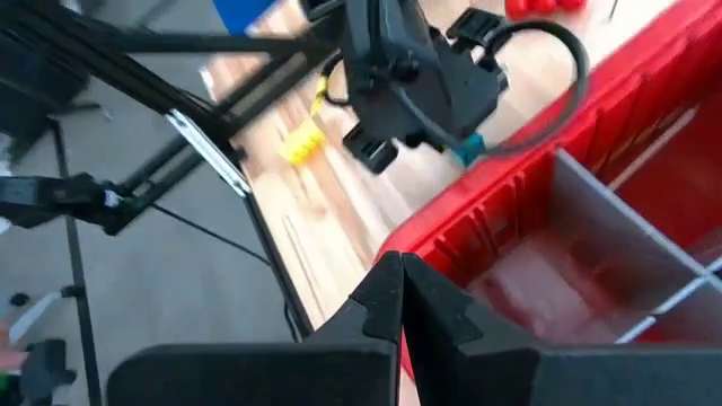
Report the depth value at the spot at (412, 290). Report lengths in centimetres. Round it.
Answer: 9 cm
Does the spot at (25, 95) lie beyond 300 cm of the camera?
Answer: no
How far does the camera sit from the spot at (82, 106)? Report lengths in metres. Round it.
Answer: 2.16 m
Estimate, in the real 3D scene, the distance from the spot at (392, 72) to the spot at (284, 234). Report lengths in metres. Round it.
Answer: 0.35 m
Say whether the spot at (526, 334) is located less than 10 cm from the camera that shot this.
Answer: yes
